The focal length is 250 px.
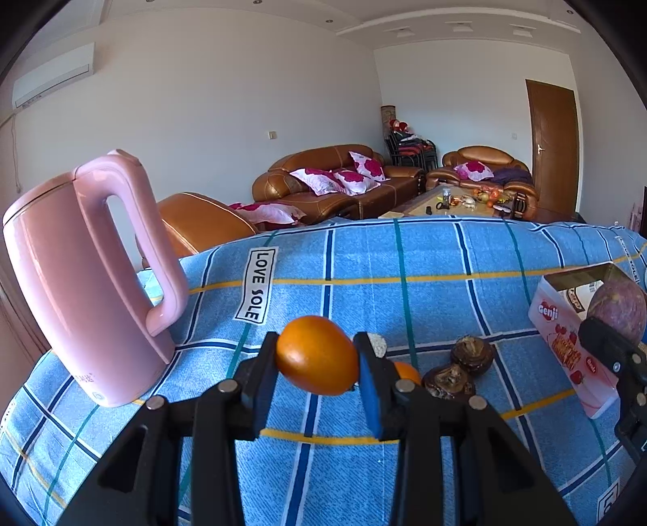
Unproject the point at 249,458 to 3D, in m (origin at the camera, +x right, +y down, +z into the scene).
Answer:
(-0.048, 0.127, 0.118)

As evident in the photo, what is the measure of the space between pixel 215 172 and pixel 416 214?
175.1cm

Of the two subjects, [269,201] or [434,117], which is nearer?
[269,201]

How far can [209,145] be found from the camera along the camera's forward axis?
1.908 meters

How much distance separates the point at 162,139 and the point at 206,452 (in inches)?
89.87

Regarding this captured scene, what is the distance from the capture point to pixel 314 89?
260.1 cm

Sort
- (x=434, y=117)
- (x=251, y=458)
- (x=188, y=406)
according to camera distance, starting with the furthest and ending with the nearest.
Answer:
(x=434, y=117) → (x=251, y=458) → (x=188, y=406)

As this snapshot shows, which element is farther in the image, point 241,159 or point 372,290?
point 241,159

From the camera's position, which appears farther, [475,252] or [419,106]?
[419,106]

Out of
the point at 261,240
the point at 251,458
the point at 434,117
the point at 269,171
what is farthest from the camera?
the point at 434,117

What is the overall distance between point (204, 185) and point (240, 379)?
2284 millimetres

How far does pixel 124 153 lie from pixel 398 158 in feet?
13.026

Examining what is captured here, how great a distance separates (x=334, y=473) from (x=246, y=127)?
2622mm

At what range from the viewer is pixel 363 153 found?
305.0 cm

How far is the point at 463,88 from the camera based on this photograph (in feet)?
9.020

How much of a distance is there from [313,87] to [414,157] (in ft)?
5.882

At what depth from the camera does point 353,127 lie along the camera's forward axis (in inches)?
128.26

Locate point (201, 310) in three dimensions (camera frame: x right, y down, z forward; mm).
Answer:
(-142, 54, 260)

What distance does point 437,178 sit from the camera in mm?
2927

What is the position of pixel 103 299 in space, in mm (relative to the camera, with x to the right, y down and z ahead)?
(-184, 27, 144)

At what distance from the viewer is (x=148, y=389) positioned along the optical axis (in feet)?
0.574

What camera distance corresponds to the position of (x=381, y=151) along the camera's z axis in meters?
3.825

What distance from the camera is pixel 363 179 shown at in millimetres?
2391
